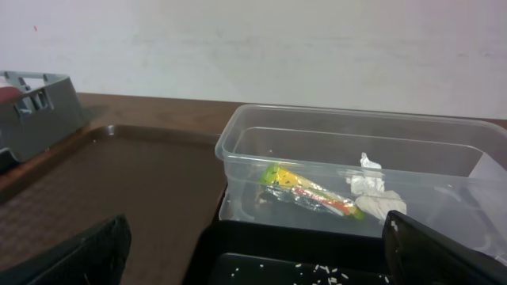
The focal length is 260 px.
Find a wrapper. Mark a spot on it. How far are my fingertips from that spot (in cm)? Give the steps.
Where the fingertips would meet: pixel (250, 235), depth ≈ 9.5 cm
Wrapper: pixel (293, 189), depth ≈ 28.2 cm
Ahead = object depth - fingertip depth = 28.2 - 9.5 = 18.7 cm
Right of the fingertips ≈ 4.7 cm
Down from the fingertips ≈ 1.8 cm
Total distance = sqrt(ahead^2 + right^2 + down^2) = sqrt(18.7^2 + 4.7^2 + 1.8^2) = 19.4 cm
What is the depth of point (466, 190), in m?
0.231
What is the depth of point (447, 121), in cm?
31.6
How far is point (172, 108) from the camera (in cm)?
60.4
